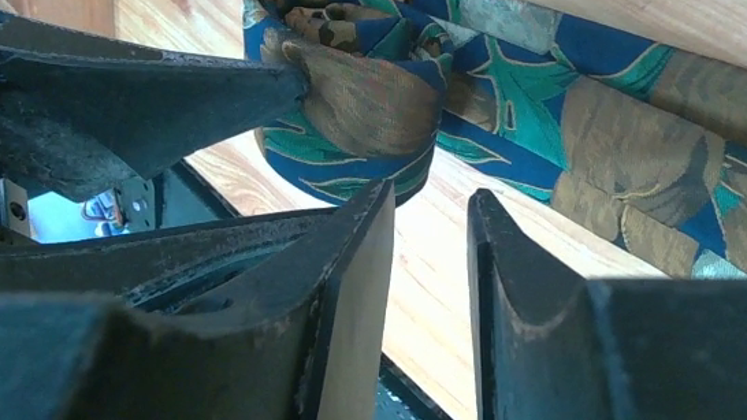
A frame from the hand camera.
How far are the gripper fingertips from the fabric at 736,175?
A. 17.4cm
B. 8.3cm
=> B
